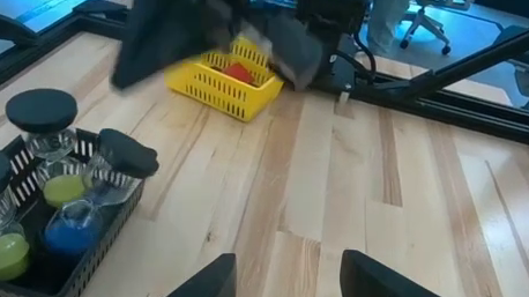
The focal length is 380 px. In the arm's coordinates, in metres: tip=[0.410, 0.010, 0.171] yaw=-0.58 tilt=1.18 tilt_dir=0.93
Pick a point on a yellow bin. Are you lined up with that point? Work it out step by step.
Yellow bin: pixel (239, 98)
Spot straight below the gripper: below the picture
Error right in the picture: about -0.014 m
Error up in the picture: about 0.348 m
Picture right, in the arm's axes = (cos(yaw), sin(yaw)) = (cos(-0.58), sin(-0.58)) = (0.836, -0.548)
Picture up, in the arm's axes = (-sin(yaw), cos(yaw)) = (0.548, 0.836)
Move = error right * picture right + error up * picture up = -0.014 * (0.836, -0.548) + 0.348 * (0.548, 0.836) = (0.179, 0.299) m
Target = tip + move = (0.410, 0.010) + (0.179, 0.299) = (0.589, 0.309) m
Distance to move = sqrt(0.179^2 + 0.299^2) = 0.348 m
Lined up (within 0.02 m)? 0.348 >= 0.02, so no
